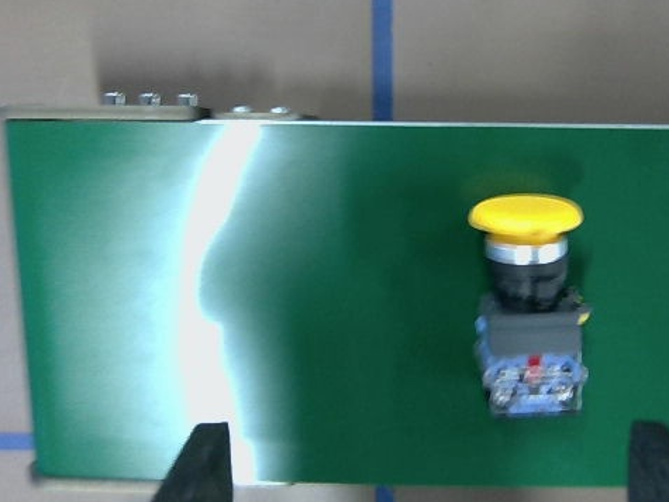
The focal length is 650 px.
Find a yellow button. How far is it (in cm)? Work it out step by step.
Pixel: (530, 217)
Endpoints: (469, 219), (582, 219)
Span in the image = 582 − 469 = 113 px
Physical span ≈ 4.2 cm
Depth = focal length × physical span / span in the image = 650 × 4.2 / 113 = 24.2 cm
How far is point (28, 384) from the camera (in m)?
0.27
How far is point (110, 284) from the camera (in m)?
0.26
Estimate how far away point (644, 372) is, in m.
0.27
